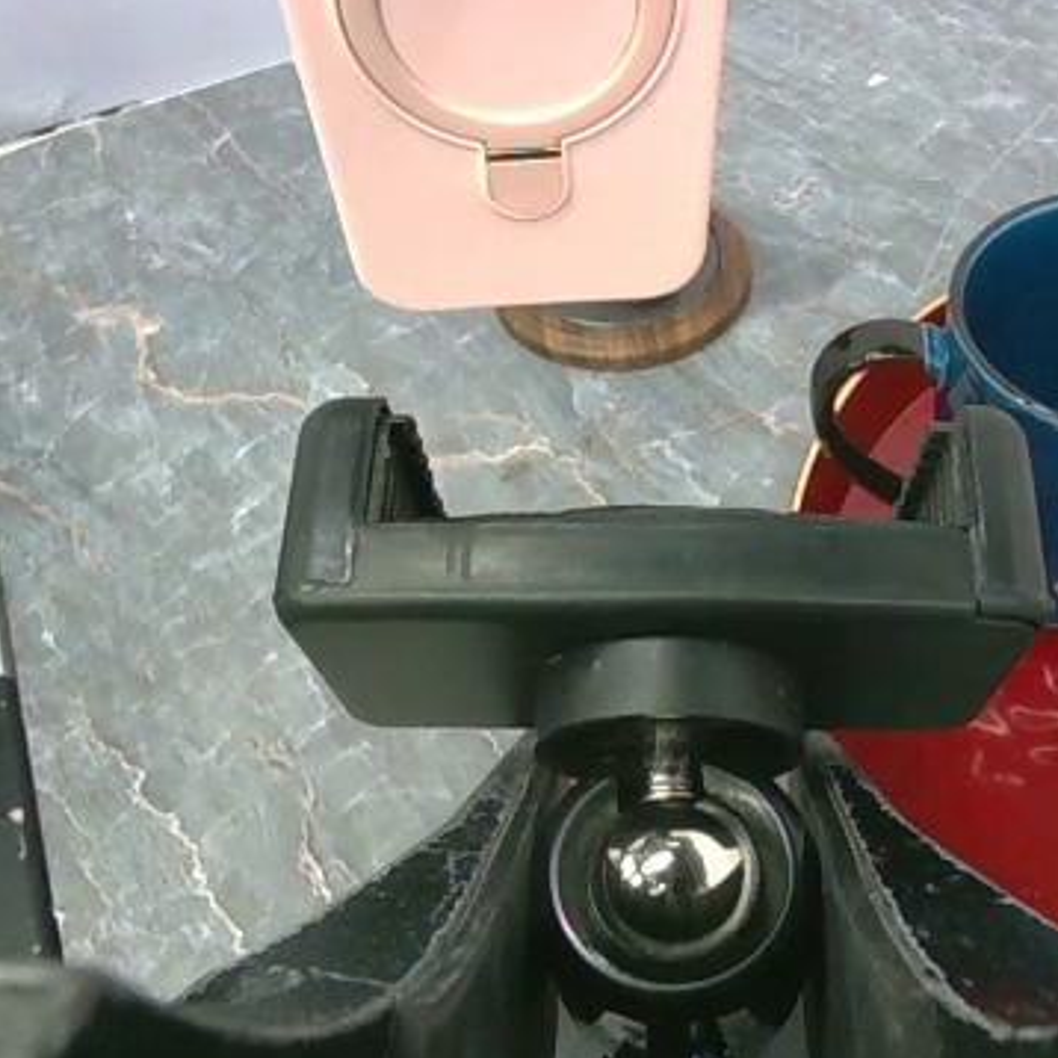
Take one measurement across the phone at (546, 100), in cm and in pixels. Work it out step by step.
Actual span ≈ 7.2 cm
Edges: (308, 100), (716, 100)
Apparent span = 716 − 308 = 408 px
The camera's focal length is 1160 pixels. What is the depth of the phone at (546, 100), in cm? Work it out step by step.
Depth = focal length × actual span ÷ apparent span = 1160 × 7.2 ÷ 408 = 20.5 cm
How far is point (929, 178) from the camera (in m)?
0.45
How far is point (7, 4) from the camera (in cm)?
52.0
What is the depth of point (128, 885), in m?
0.30
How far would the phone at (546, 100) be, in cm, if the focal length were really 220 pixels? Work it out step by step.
Depth = focal length × actual span ÷ apparent span = 220 × 7.2 ÷ 408 = 3.9 cm
